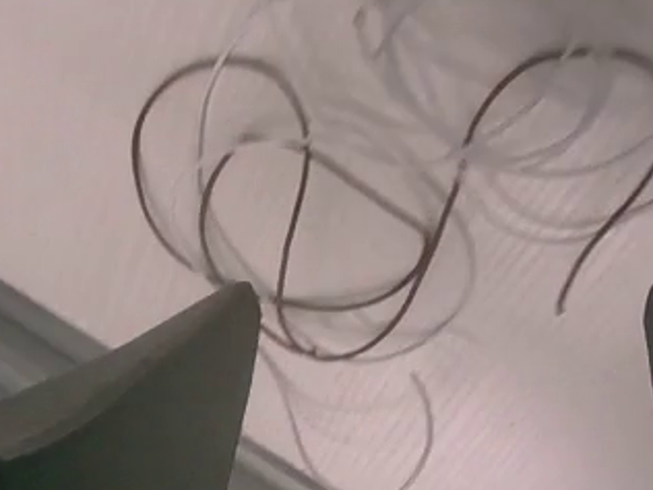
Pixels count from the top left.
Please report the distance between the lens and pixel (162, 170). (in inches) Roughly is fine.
I'd say 11 in.
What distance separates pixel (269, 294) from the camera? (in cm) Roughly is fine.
Somewhere near 29 cm.
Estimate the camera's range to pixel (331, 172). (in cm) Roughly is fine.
Somewhere near 27 cm.
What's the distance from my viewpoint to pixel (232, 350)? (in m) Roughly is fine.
Looks like 0.14 m.
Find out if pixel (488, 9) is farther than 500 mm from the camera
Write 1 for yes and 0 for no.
0
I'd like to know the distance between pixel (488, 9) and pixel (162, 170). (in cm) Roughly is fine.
They're about 13 cm apart.
